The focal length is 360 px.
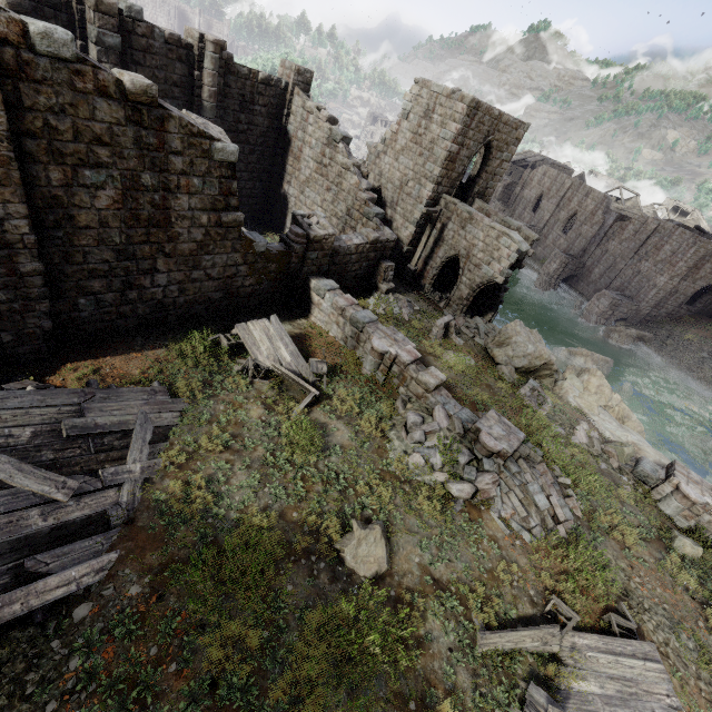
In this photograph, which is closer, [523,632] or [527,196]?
[523,632]

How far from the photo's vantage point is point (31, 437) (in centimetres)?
672

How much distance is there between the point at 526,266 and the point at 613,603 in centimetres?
4537

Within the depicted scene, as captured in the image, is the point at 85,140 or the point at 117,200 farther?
the point at 117,200

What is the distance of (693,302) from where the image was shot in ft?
117

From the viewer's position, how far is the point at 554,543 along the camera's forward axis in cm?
905

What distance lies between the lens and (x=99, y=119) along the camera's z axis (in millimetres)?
7586

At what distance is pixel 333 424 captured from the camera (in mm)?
10562

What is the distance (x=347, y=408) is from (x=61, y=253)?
8.40 meters

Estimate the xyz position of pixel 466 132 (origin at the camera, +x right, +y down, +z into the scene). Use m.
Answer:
(5.80, -11.68, 18.64)

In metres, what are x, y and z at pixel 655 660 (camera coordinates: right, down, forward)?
(5.89, 5.97, 6.99)

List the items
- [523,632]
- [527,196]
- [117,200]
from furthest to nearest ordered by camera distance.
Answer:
[527,196] → [117,200] → [523,632]

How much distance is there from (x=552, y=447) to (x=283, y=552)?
9552 millimetres

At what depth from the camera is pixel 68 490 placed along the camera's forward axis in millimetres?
6473

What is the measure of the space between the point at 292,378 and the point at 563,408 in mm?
11652

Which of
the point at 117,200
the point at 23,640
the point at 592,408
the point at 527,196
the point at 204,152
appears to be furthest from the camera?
the point at 527,196

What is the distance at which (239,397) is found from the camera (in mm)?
10320

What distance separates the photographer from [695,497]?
1136cm

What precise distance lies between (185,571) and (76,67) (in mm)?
9780

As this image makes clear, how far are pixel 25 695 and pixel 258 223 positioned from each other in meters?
22.6

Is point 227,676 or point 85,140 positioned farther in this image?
point 85,140

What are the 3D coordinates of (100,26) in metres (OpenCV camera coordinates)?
(-8.93, -11.53, 12.45)

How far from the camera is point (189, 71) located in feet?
51.8
